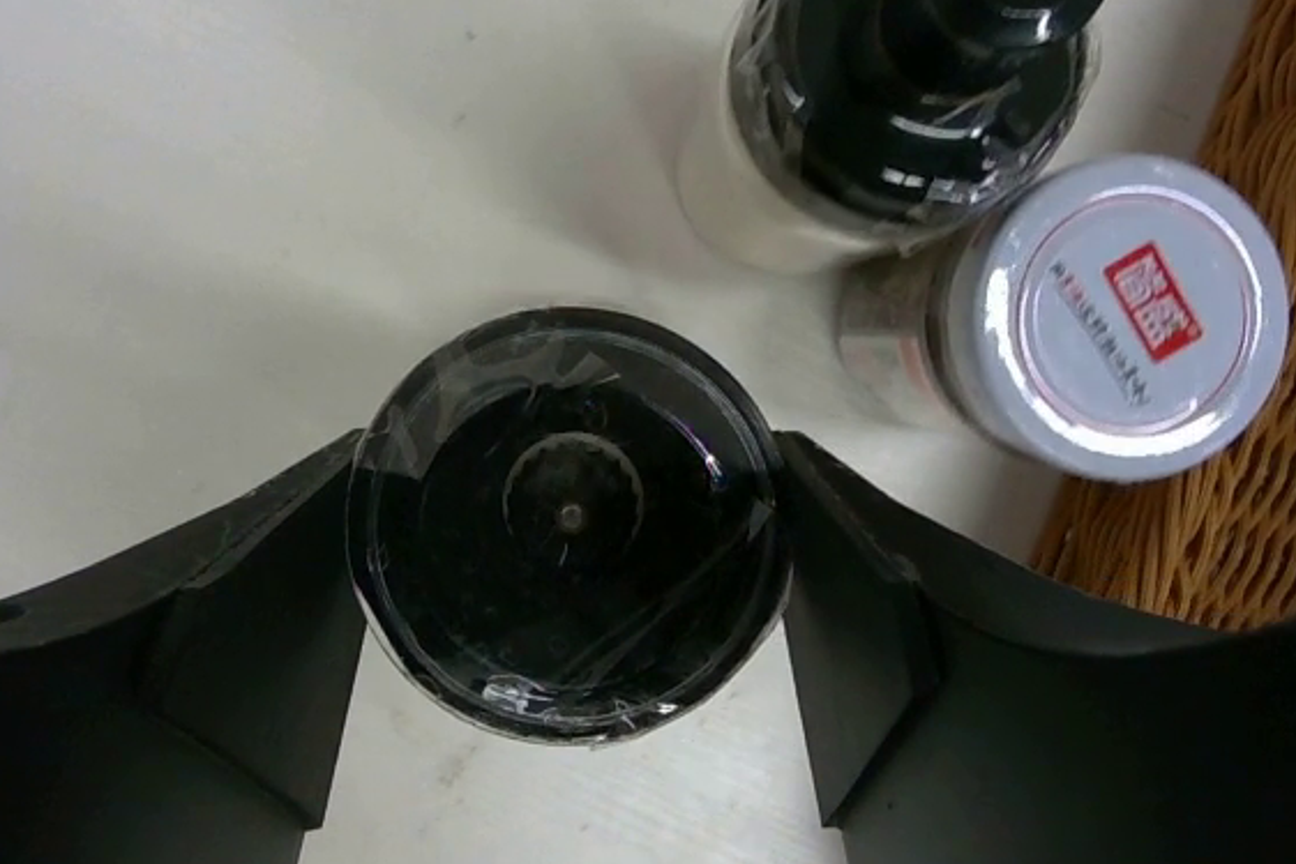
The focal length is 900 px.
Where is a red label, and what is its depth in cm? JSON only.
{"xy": [1140, 277], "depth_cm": 16.6}
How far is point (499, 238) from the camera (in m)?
0.257
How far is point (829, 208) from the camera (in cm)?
16.0
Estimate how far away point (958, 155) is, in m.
0.147
